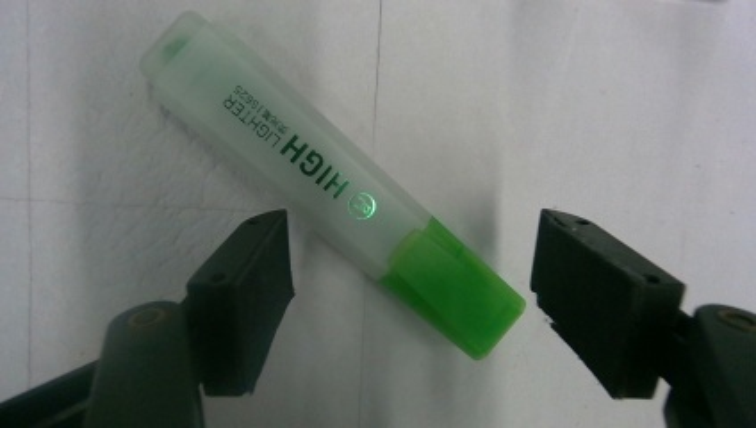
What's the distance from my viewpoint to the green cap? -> About 4.2in from the camera.
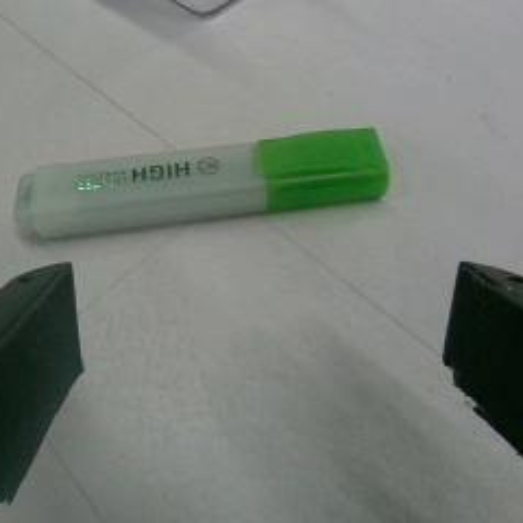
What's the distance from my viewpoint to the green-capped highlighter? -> About 5.9in from the camera.
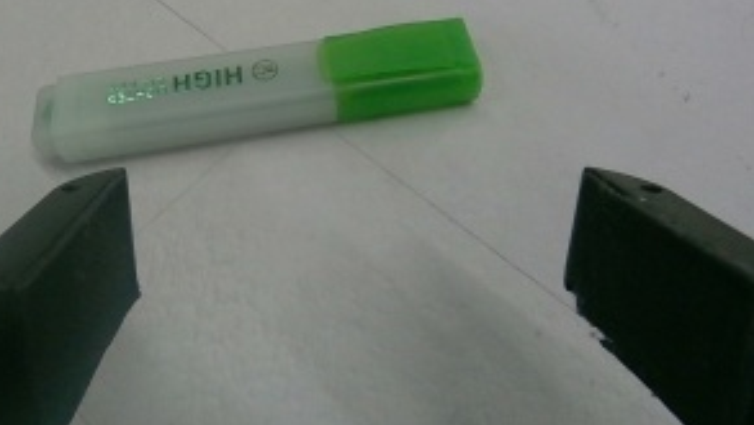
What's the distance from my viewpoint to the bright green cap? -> About 5.9in from the camera.
